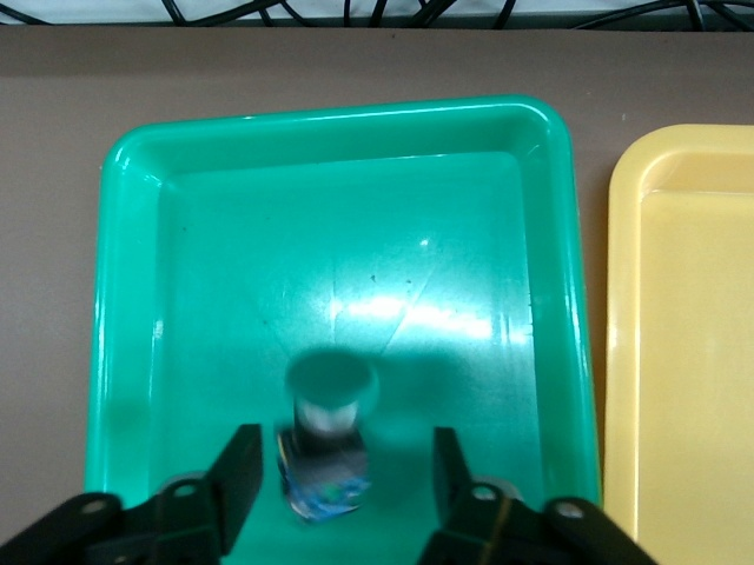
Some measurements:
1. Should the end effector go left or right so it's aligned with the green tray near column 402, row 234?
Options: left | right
right
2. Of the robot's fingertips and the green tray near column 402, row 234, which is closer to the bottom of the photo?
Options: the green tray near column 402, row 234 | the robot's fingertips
the robot's fingertips
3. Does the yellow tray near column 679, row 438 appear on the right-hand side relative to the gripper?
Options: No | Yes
Yes
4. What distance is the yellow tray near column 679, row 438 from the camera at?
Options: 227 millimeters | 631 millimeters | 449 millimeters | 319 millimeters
227 millimeters
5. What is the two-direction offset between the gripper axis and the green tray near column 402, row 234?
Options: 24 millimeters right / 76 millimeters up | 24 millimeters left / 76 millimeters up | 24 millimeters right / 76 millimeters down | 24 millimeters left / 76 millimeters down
24 millimeters right / 76 millimeters up
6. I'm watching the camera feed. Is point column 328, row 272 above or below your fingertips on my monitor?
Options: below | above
above
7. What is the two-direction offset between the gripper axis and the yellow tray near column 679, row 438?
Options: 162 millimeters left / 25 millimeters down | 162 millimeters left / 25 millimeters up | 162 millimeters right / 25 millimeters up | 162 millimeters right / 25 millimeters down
162 millimeters right / 25 millimeters down
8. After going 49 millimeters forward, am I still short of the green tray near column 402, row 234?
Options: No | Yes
Yes
